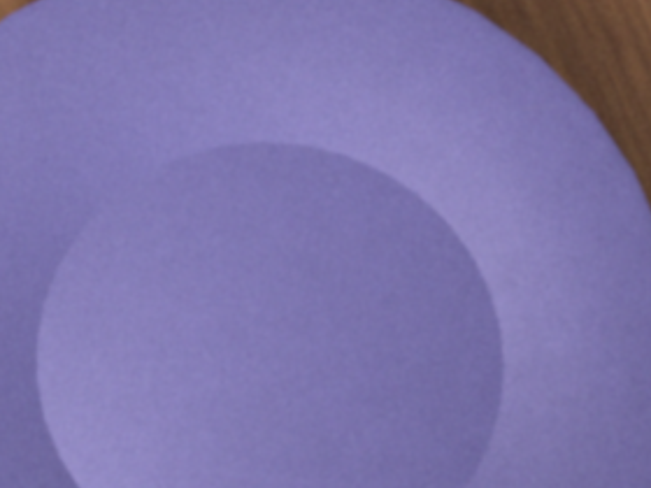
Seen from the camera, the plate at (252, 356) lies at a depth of 29.0 cm.
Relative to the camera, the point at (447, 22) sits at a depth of 25.6 cm.
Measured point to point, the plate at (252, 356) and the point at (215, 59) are 8.2 cm apart.
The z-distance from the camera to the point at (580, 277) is 27.1 cm.
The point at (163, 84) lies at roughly 27.2 cm from the camera.
